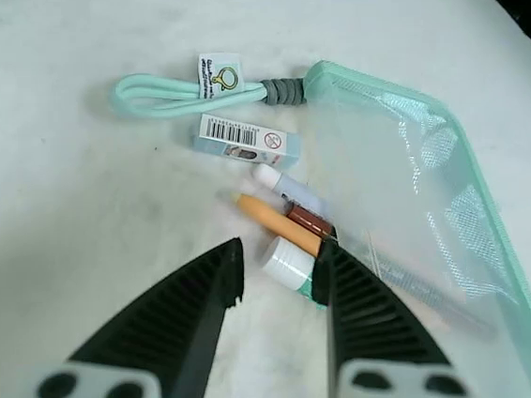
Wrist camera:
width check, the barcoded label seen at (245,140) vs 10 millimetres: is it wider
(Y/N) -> Y
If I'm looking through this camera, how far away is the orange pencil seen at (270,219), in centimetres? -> around 22 centimetres
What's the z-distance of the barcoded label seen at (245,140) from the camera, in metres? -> around 0.23 metres
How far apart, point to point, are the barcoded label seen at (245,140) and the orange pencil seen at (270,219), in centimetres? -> around 4 centimetres
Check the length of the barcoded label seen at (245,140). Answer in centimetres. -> around 6 centimetres
